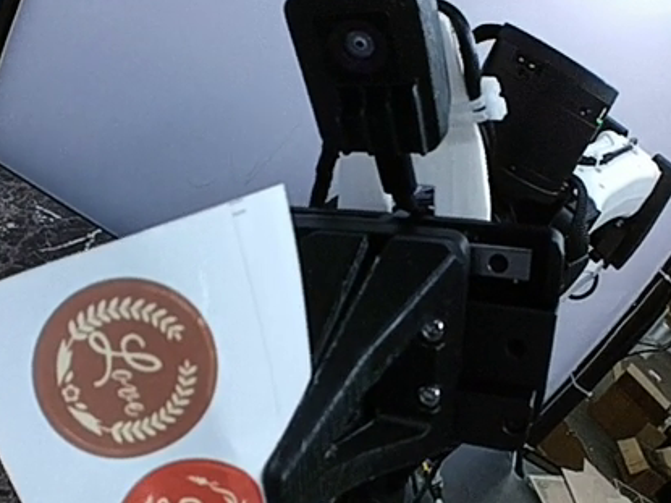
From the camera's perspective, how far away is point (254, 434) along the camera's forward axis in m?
0.10

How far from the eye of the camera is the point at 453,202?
0.569 feet

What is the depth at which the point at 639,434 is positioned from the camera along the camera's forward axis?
3.16m

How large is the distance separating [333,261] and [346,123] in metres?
0.04

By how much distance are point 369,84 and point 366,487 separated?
19.87 inches

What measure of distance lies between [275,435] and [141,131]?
0.70 m

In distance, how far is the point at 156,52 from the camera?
687 millimetres

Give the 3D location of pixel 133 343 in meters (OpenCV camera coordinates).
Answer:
(-0.032, 0.015, 0.084)

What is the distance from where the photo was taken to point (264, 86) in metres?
0.69

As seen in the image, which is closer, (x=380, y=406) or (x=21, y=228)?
(x=380, y=406)

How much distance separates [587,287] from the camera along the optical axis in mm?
485

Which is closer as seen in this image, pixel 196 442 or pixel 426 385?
pixel 196 442

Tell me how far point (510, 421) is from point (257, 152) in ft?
1.98

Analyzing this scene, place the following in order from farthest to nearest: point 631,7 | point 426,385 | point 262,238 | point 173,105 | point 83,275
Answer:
point 173,105, point 631,7, point 426,385, point 262,238, point 83,275

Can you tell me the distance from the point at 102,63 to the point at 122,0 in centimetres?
9.4

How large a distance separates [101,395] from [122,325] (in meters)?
0.01

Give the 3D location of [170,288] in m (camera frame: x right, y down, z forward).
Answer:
(-0.027, 0.006, 0.087)

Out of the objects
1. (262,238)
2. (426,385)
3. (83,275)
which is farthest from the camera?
(426,385)

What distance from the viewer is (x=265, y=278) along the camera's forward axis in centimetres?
10.2

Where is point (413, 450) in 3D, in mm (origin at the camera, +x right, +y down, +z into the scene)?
(23, 55, 148)

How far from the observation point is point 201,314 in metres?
0.09

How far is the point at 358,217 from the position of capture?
17.4cm

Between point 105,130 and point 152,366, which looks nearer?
point 152,366
